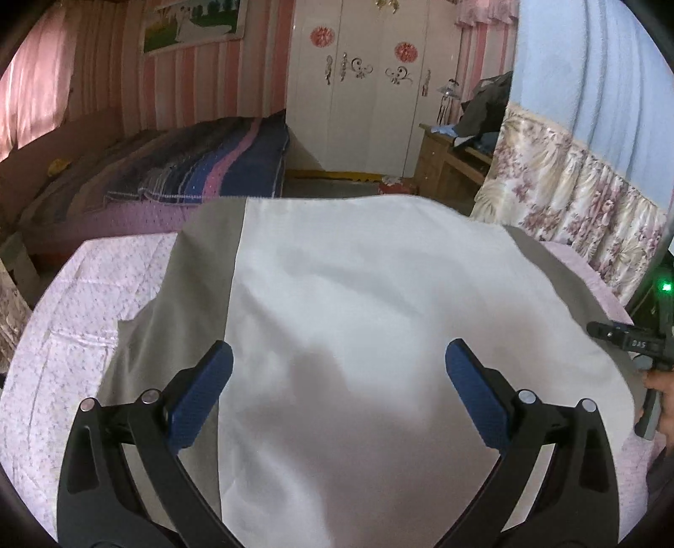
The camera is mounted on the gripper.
Find the distance between the spot at (362, 193) and the camera. Spell it out.
Two thousand two hundred twenty-eight millimetres.

How far back from the lens is the spot at (410, 218)? Spell it out.
Two hundred eighty-five millimetres.

how far away is the spot at (245, 241) from the camera in this shot
Spell it out.
Two hundred thirty-one millimetres.

Estimate the distance between the camera and the spot at (427, 281). Spell it out.
Two hundred twenty-six millimetres.

Between the spot at (268, 233) and the spot at (172, 109), which is further from where the shot was taken?
The spot at (172, 109).

Tell me how far into the scene the spot at (319, 181) sits, measured from the camera. Spell it out.
Two thousand three hundred forty millimetres.

